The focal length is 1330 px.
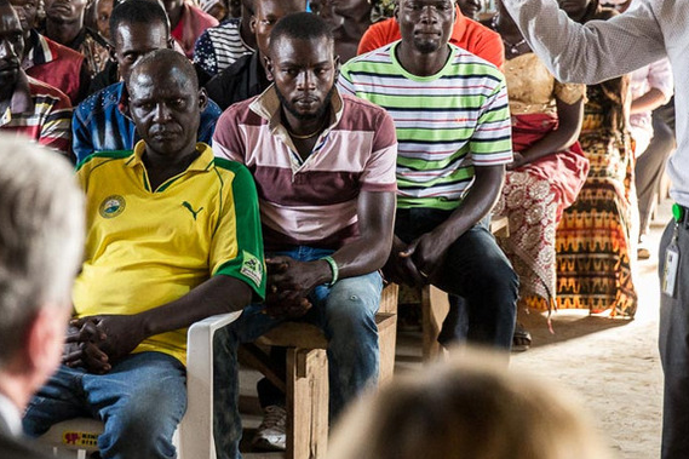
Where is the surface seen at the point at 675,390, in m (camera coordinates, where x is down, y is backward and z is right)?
(0.36, -3.02, 0.74)

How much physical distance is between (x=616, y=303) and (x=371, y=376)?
235cm

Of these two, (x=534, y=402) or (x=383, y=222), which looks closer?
(x=534, y=402)

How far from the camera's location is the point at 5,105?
13.4 feet

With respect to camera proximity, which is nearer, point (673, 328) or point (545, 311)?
point (673, 328)

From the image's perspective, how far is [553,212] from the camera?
5353 millimetres

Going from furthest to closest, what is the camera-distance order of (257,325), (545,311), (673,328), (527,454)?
(545,311) → (257,325) → (673,328) → (527,454)

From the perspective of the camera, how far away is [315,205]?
13.2ft

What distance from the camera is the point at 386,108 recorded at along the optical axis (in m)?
4.46

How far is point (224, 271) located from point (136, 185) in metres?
0.34

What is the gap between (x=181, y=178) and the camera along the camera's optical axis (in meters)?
3.49

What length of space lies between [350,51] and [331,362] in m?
2.16

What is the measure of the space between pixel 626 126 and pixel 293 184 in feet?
7.80

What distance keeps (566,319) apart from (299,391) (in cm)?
234

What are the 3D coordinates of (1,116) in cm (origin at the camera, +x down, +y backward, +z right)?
(-34, -404, -105)

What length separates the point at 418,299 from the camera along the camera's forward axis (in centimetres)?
484

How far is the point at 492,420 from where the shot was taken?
1.12m

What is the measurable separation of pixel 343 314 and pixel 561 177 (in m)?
1.94

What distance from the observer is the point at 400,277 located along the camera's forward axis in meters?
4.38

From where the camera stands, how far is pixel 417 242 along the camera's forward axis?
433 cm

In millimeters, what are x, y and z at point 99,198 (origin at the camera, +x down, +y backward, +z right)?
(-83, -3482, -644)

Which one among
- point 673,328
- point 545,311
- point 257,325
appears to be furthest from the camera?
point 545,311

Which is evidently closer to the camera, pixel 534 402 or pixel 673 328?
pixel 534 402
